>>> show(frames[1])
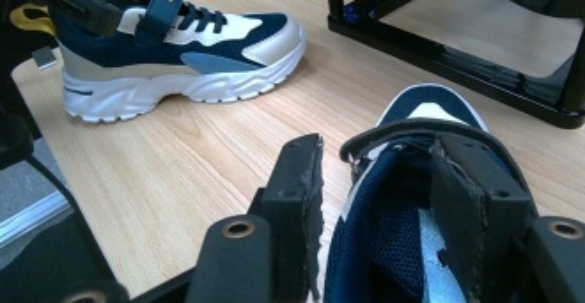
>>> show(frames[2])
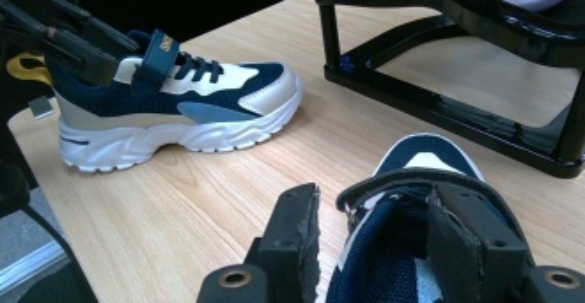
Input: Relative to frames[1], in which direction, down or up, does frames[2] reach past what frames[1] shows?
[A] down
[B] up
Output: B
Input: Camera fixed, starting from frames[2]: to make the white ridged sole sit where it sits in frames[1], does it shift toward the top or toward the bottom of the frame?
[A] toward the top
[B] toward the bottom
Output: A
